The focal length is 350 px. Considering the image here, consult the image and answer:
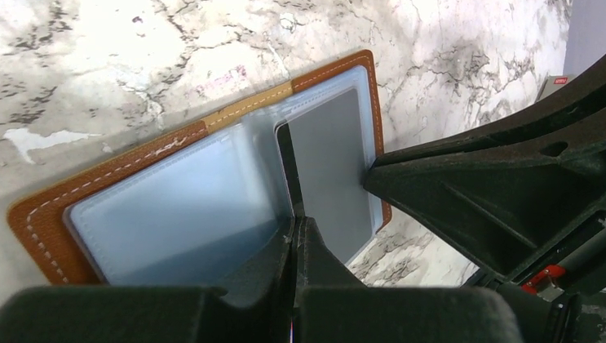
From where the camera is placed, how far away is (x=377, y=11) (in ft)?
0.617

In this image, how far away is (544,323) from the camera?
0.322 m

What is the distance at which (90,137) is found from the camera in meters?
0.105

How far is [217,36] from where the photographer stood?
128 mm

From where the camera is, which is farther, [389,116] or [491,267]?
[389,116]

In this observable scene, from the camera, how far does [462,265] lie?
32.6 centimetres

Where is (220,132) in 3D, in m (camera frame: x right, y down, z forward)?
(-0.029, -0.014, 0.126)

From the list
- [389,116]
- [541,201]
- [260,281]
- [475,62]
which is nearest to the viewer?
[260,281]

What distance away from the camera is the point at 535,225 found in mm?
150

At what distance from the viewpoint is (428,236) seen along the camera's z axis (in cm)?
26.7

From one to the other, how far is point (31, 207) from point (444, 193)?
154 mm

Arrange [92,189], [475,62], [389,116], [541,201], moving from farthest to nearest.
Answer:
[475,62]
[389,116]
[541,201]
[92,189]

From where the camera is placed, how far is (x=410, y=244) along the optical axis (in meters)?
0.249

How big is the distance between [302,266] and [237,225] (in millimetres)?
52

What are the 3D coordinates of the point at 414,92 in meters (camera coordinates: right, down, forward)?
(0.071, -0.050, 0.225)

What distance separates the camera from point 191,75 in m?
0.123

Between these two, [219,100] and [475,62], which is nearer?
[219,100]

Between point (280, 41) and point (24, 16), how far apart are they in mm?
83

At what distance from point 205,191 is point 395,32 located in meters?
0.145

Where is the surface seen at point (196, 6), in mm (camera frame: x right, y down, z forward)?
(-36, -55, 121)

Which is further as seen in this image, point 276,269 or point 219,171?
point 219,171

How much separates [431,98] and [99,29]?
0.664 ft
